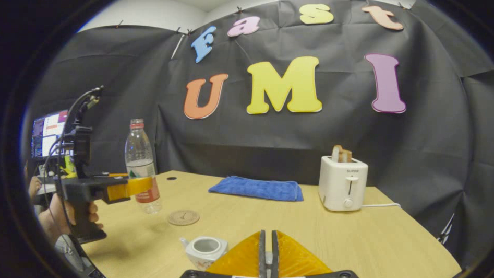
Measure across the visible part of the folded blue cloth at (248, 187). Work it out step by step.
Actual size: about 34.3 cm
Edges: (216, 184), (301, 192)
Size in pixels = sqrt((301 - 216)^2 + (192 - 184)^2) = 85 px
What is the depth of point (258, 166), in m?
0.772
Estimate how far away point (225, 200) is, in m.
0.544
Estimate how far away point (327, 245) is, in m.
0.290
